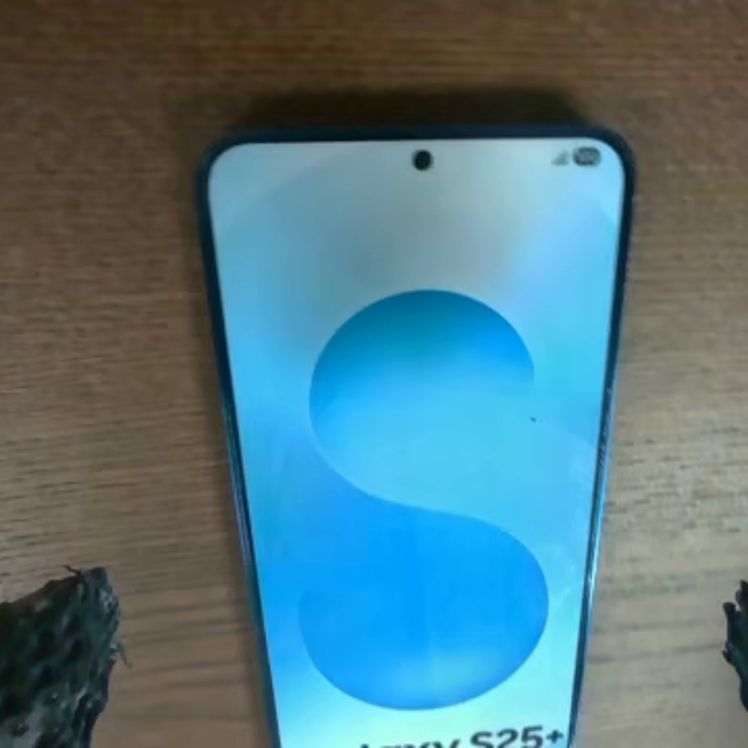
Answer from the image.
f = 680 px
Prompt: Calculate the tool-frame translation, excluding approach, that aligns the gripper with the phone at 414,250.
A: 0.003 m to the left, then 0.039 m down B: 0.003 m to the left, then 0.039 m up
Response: B: 0.003 m to the left, then 0.039 m up

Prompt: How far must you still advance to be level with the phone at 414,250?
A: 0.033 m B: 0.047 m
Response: B: 0.047 m

